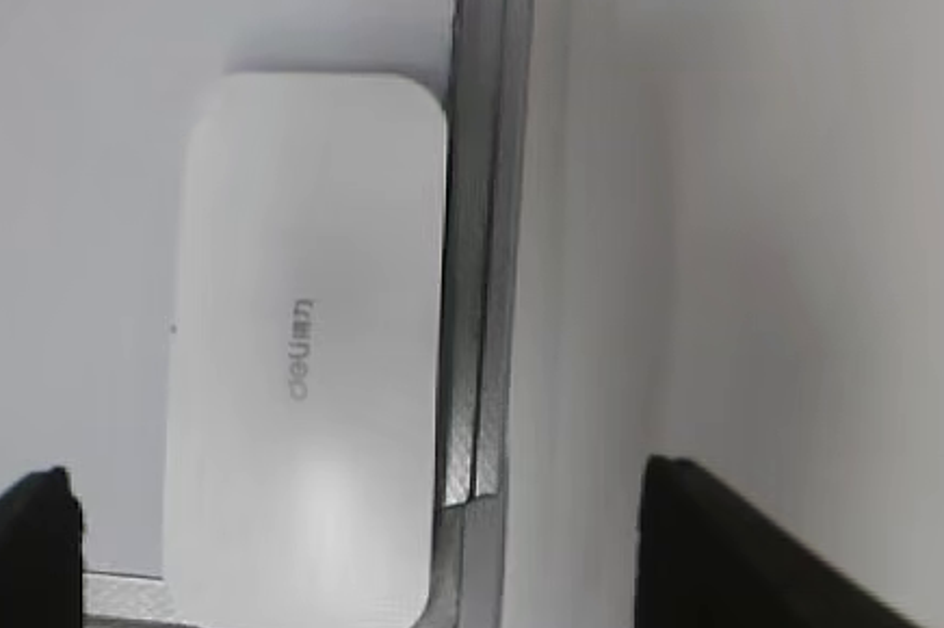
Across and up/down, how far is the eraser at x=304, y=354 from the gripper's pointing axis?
left by 9 mm; down by 35 mm
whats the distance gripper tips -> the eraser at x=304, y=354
approx 122 mm
